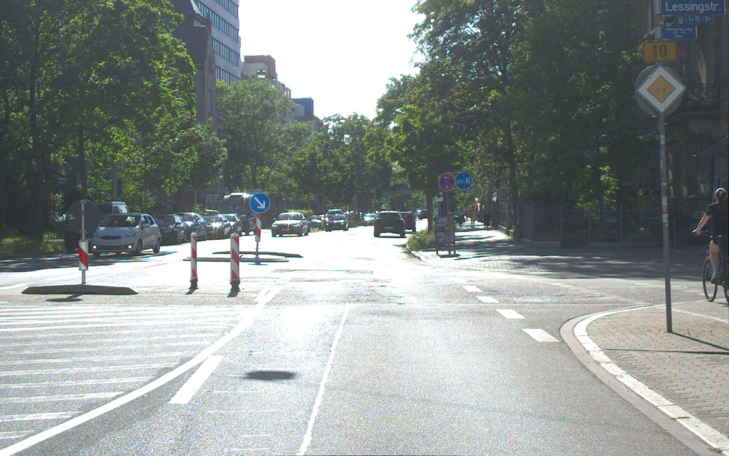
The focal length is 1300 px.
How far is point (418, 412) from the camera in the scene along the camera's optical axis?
9.53 metres

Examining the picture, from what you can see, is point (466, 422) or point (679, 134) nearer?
point (466, 422)

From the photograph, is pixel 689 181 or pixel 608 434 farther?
pixel 689 181

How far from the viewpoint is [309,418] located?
915cm

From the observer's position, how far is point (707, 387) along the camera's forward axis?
35.7 ft

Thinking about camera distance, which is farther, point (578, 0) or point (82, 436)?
point (578, 0)

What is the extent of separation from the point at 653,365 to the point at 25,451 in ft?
21.6

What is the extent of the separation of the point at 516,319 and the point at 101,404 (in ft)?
27.8

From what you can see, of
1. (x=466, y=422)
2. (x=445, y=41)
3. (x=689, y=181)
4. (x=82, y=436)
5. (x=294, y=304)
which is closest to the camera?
(x=82, y=436)

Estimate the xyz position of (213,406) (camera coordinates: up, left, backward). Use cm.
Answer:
(-136, 111, -980)

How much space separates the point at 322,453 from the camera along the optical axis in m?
7.97

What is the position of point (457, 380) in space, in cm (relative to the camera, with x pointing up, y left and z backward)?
(-137, -84, -1138)

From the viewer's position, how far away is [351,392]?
1054 centimetres

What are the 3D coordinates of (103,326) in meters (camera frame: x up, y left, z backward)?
(-1.26, 3.19, -16.04)

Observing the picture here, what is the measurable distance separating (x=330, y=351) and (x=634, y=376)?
3241mm

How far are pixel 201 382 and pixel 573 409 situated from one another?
321cm

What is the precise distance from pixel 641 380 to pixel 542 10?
140 feet

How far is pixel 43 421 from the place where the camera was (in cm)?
905

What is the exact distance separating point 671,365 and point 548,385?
185 cm

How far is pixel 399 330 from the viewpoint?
15853 mm

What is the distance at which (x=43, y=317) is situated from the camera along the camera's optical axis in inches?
683

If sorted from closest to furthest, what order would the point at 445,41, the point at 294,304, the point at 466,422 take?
the point at 466,422 → the point at 294,304 → the point at 445,41

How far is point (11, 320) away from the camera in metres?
16.8
